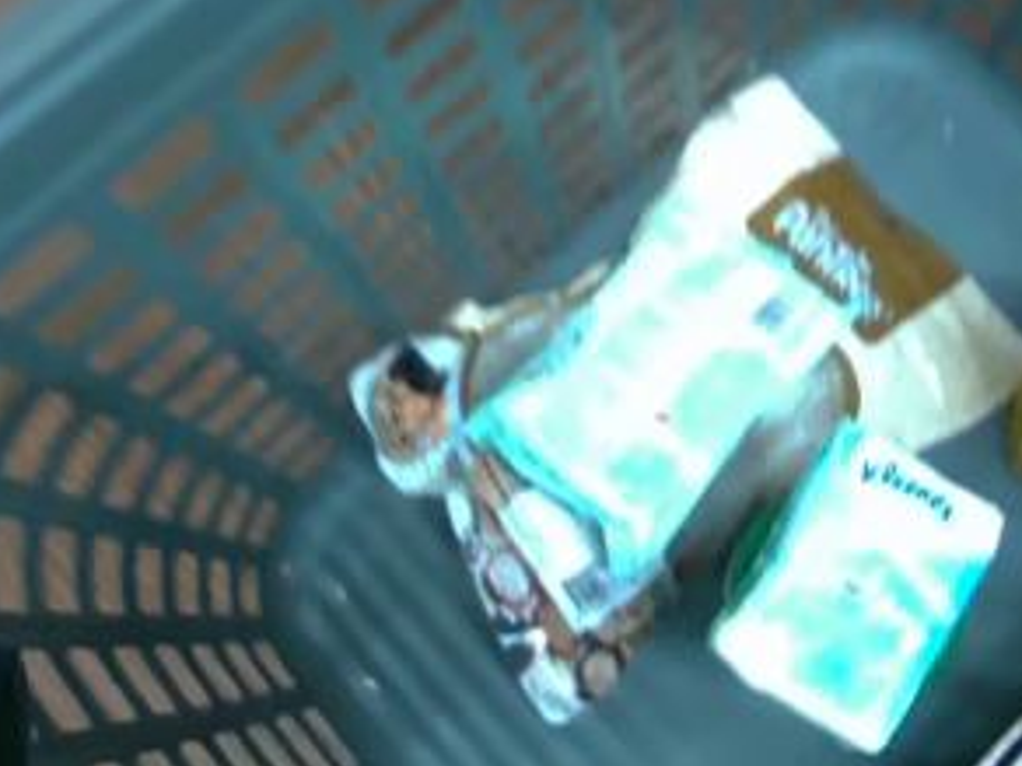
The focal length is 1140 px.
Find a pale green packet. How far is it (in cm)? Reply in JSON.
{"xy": [841, 617], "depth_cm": 30.1}
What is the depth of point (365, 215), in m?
0.334
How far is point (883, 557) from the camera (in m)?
0.305
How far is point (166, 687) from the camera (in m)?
0.318
